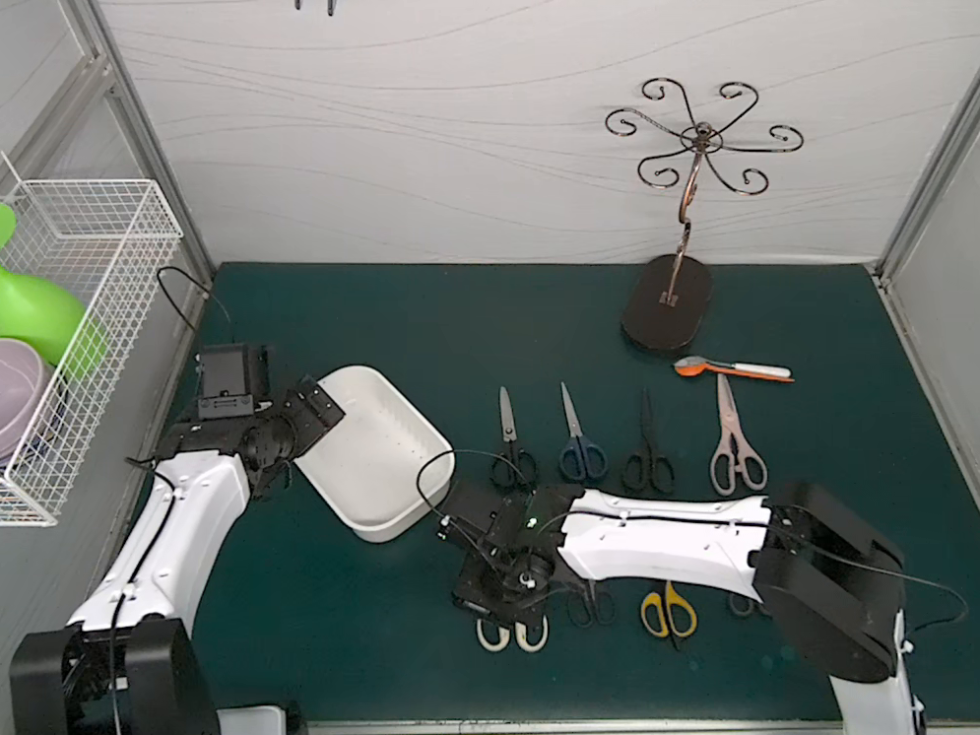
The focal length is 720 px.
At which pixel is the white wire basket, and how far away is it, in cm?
(23, 327), 64.7 cm
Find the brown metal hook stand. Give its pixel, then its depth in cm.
(656, 316), 117.0 cm
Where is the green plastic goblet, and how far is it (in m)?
(50, 324), 0.638 m
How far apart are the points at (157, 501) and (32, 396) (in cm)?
15.4
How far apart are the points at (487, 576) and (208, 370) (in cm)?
34.7
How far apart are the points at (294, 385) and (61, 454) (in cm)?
25.0
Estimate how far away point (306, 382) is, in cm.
82.2
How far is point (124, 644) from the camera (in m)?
0.42
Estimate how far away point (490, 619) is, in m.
0.77
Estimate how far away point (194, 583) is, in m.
0.50
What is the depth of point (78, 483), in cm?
63.6
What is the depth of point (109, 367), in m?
0.68
